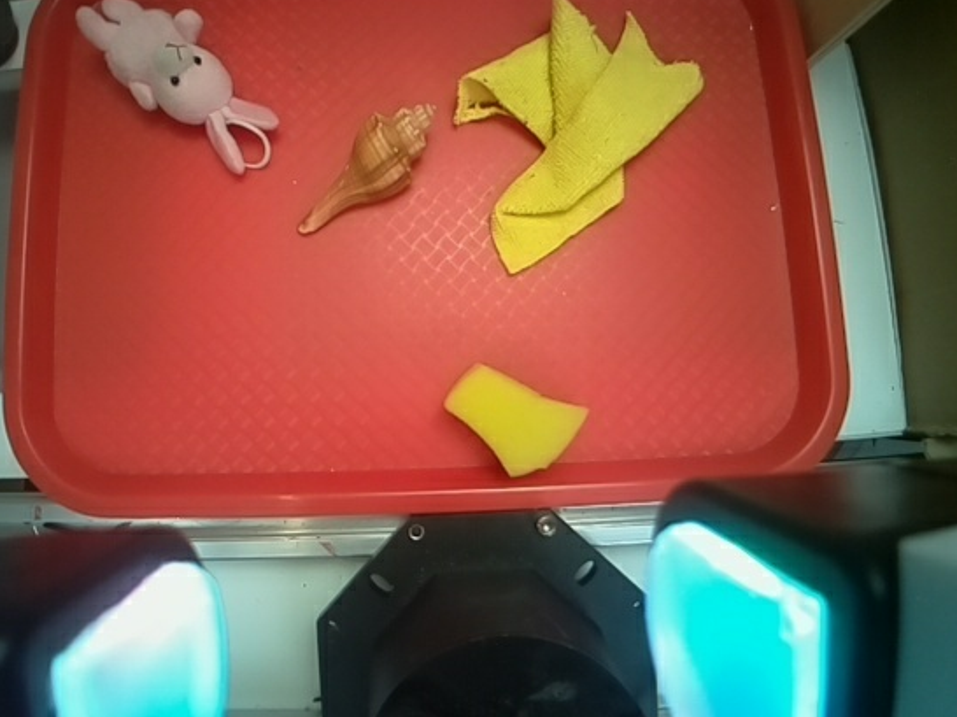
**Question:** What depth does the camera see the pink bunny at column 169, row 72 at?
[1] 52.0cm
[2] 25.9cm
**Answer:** 2

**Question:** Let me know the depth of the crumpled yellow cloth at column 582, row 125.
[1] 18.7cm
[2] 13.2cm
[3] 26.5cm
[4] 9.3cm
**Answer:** 3

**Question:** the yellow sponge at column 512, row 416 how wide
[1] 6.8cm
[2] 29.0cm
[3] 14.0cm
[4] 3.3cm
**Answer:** 4

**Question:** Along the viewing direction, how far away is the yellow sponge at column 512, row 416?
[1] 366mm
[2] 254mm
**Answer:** 2

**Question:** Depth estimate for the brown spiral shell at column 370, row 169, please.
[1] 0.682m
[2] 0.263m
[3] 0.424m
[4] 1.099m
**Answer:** 2

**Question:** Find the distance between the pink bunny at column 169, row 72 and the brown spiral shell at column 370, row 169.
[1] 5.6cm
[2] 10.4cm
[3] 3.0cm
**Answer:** 2

